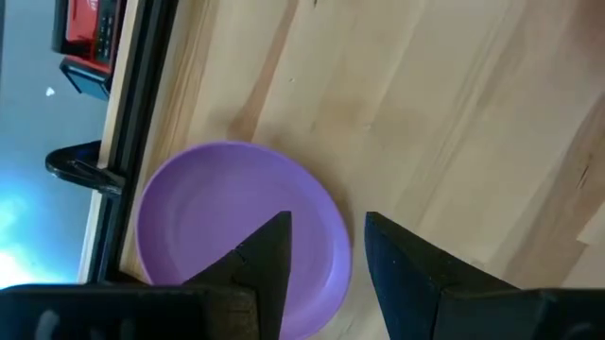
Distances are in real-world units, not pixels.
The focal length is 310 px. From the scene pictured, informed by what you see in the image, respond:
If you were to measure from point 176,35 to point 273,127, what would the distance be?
11.3 centimetres

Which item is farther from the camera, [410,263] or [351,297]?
[351,297]

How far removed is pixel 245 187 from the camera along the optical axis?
27.4 centimetres

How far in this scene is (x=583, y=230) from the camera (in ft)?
0.76

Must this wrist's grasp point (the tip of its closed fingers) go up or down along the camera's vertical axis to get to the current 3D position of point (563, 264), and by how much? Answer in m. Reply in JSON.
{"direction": "down", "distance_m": 0.055}

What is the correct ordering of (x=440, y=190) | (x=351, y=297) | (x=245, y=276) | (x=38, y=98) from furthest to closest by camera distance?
(x=38, y=98) → (x=351, y=297) → (x=440, y=190) → (x=245, y=276)

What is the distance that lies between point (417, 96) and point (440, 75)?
0.071 feet

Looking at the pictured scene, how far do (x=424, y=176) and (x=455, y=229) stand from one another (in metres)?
0.05

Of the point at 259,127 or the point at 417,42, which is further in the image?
the point at 259,127

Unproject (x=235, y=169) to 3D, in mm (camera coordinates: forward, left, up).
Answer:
(270, 60, 3)

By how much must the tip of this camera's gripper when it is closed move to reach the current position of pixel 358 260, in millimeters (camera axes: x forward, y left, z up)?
(164, -38, -59)

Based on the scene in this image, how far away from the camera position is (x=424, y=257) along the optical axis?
71 millimetres

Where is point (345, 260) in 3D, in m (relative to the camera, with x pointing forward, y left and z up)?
(0.254, -0.034, -0.073)

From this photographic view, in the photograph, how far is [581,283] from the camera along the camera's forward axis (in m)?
0.24

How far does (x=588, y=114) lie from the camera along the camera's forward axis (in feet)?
0.70

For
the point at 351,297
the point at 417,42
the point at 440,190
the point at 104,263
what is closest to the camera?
the point at 417,42

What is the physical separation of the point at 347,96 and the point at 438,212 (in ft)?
0.39

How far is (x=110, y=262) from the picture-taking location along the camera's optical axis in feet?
1.03

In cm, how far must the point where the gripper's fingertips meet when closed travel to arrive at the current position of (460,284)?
5.4

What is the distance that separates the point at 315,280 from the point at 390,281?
0.21 metres

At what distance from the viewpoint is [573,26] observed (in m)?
0.20

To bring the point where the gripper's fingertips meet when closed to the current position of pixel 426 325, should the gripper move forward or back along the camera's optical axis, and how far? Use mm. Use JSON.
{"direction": "back", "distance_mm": 45}

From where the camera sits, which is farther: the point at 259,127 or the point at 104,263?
the point at 104,263

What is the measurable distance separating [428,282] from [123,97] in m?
0.28

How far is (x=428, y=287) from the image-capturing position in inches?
2.49

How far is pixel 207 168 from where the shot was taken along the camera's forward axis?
270 millimetres

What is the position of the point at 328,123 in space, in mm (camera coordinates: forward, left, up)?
(250, -20, 40)
